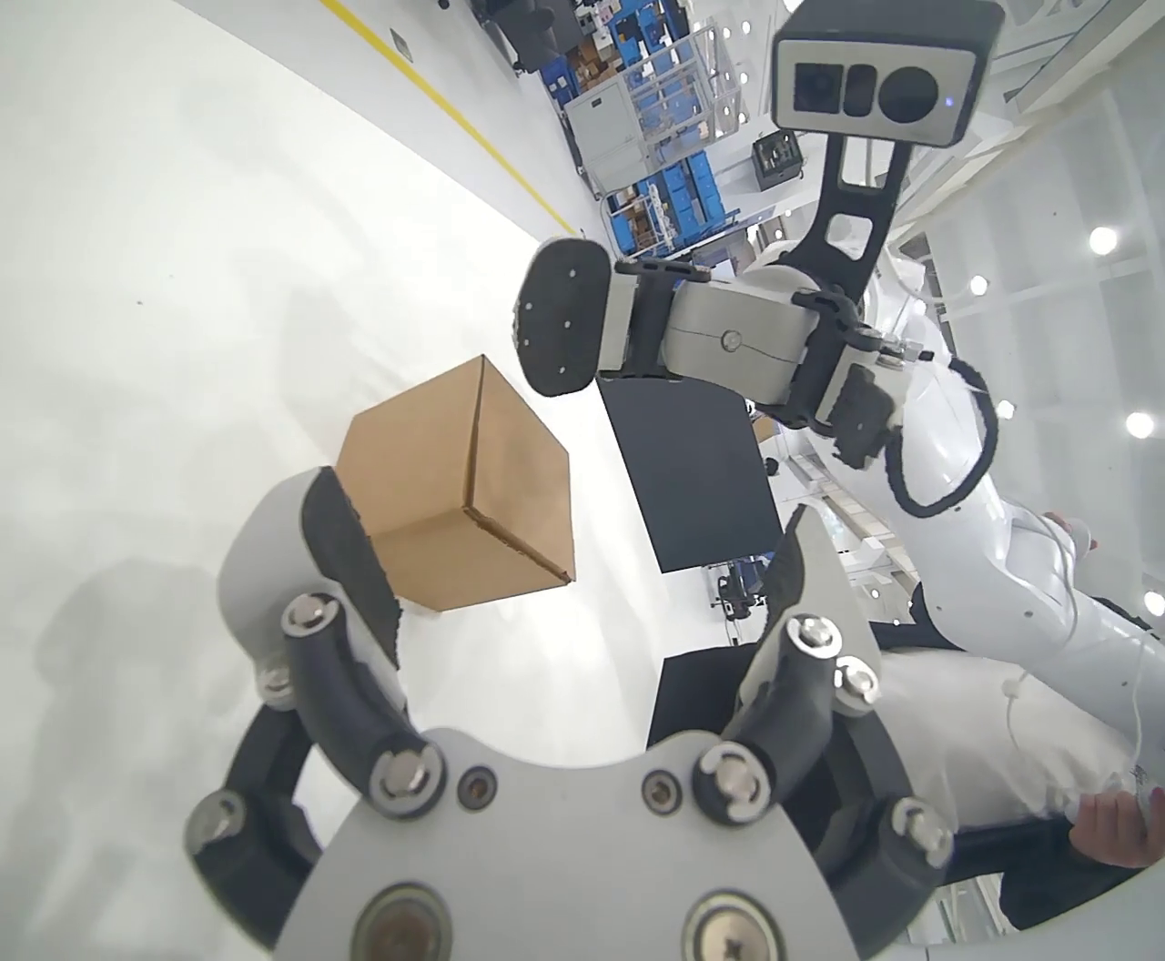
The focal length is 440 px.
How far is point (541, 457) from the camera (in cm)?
20.9
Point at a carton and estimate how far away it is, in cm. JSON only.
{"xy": [460, 497], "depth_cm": 14.7}
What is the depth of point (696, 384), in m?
1.140
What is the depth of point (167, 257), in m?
0.155
